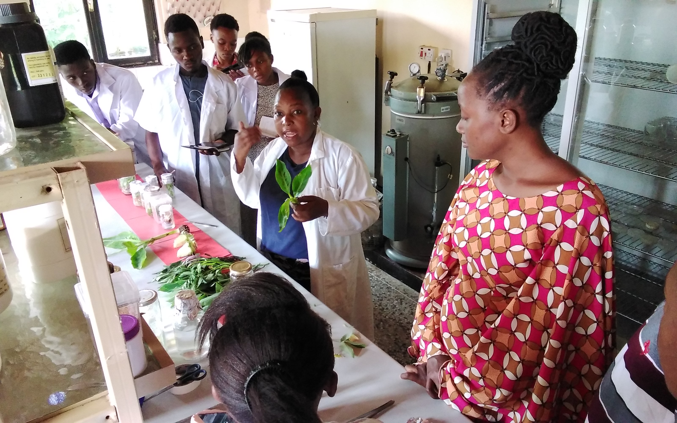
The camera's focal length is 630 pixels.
At what distance from the camera does the scissors located at <182, 378> appear?
a) 228.8 centimeters b) 68.4 centimeters c) 125.1 centimeters
c)

Need depth of point <80, 227> from the camera.
a) 237.0 centimeters b) 77.4 centimeters c) 44.2 centimeters d) 135.5 centimeters
b)

Looking at this photo, what's the depth of the glass culture jar located at <187, 326>?
a) 240.6 centimeters b) 143.4 centimeters
b)

Give me the range from the camera to point <130, 310>.
a) 59.4 centimeters b) 205.4 centimeters c) 110.5 centimeters d) 382.0 centimeters
c)

Distance of point <130, 310> relative to point <293, 330>?
a) 36.1 centimeters b) 50.8 centimeters
a)

Between point <293, 330> and point <533, 186>, which is nearer the lens?
a) point <533, 186> b) point <293, 330>
b)

